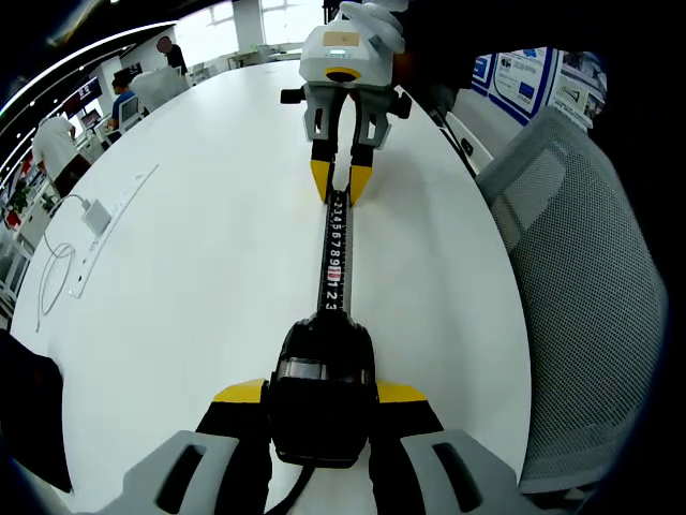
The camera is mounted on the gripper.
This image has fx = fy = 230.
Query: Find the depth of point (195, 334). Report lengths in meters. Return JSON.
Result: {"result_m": 0.170}
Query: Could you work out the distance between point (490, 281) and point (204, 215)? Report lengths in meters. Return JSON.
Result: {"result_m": 0.333}
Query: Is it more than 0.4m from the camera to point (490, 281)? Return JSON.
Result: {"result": false}
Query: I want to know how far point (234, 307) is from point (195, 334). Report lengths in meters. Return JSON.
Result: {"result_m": 0.044}
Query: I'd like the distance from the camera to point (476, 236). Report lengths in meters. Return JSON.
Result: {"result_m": 0.226}
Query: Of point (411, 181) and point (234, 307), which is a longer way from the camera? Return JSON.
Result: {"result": "point (411, 181)"}
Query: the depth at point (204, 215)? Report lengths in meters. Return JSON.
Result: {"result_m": 0.241}
